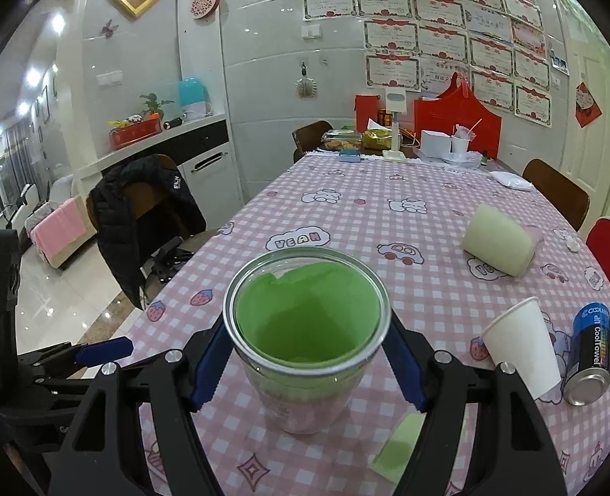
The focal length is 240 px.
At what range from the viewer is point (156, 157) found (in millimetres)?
805

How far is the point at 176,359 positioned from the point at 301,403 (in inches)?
2.40

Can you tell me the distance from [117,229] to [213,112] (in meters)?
1.02

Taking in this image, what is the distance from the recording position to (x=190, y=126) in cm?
106.1

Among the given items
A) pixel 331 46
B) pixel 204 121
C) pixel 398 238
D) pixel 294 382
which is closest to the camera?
pixel 294 382

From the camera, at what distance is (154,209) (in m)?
0.86

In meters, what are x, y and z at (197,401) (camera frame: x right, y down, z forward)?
(-0.035, 0.050, 0.062)

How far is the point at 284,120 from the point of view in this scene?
1237 millimetres

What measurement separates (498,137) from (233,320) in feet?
3.96

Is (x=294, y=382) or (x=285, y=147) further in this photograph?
(x=285, y=147)

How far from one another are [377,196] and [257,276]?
0.42m

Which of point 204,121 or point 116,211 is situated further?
point 204,121

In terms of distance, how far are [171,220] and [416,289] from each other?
3.325 feet

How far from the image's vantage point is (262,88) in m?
1.15

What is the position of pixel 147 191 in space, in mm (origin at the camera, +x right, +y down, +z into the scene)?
(-621, -223, 799)

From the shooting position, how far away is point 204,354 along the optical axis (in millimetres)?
80

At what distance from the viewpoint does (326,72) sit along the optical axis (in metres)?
1.01

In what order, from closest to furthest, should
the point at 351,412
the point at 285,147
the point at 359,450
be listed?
the point at 359,450 → the point at 351,412 → the point at 285,147

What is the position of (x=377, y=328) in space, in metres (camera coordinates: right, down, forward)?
(0.030, 0.033, 0.093)

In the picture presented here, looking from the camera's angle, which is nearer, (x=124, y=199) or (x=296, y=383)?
(x=296, y=383)

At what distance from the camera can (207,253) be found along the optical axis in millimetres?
354

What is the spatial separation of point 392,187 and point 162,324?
50.6 cm

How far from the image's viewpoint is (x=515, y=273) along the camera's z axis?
24.0 cm
